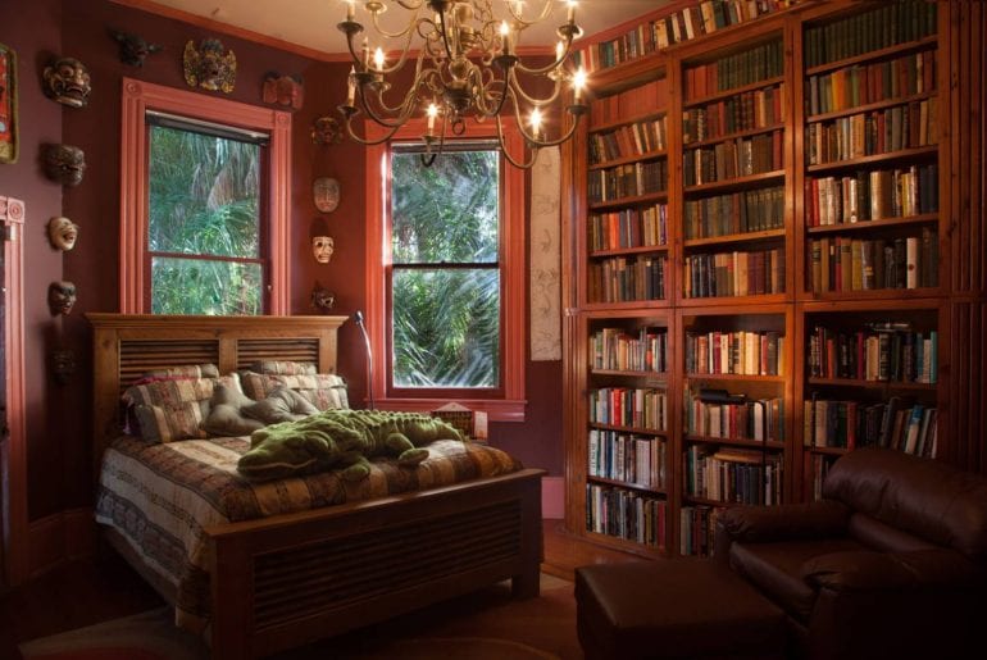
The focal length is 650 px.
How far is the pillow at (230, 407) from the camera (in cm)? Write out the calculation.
Endpoints: (203, 424), (263, 424)
Physical size ≈ 32.7 cm
Size in the image = 263 − 203 = 60 px
Depth = focal length × physical size / size in the image = 650 × 32.7 / 60 = 354.3 cm
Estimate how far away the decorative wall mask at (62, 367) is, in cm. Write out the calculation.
Endpoints: (63, 348), (64, 385)
Physical size ≈ 20.3 cm
Size in the image = √((64 − 63)² + (385 − 348)²) = 37 px
Depth = focal length × physical size / size in the image = 650 × 20.3 / 37 = 356.6 cm
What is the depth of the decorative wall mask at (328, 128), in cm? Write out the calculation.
Endpoints: (310, 131), (343, 131)
Physical size ≈ 23.0 cm
Size in the image = 343 − 310 = 33 px
Depth = focal length × physical size / size in the image = 650 × 23.0 / 33 = 453.0 cm
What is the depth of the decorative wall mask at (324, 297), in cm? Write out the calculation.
Endpoints: (320, 284), (321, 313)
Physical size ≈ 20.8 cm
Size in the image = √((321 − 320)² + (313 − 284)²) = 29 px
Depth = focal length × physical size / size in the image = 650 × 20.8 / 29 = 466.2 cm
